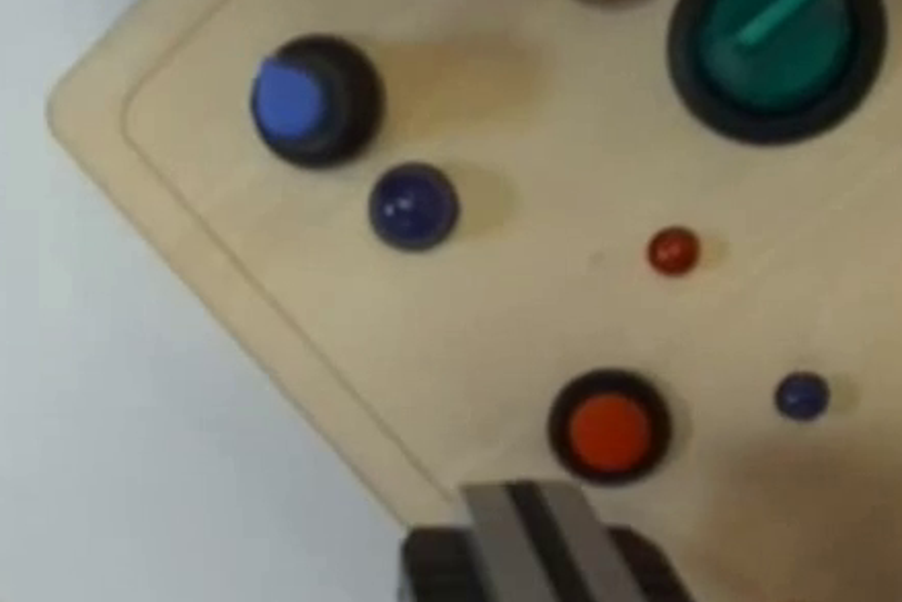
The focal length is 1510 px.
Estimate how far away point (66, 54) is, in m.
0.221
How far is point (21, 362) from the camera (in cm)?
23.6
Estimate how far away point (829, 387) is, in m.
0.175
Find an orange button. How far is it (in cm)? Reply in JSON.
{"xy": [609, 428], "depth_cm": 18.0}
